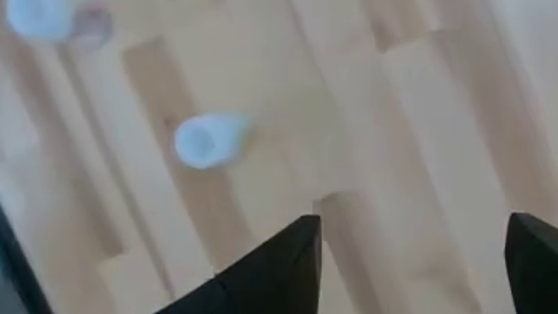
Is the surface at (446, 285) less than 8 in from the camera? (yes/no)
No.
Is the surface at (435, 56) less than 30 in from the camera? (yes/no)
Yes.
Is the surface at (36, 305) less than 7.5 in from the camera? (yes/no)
No.
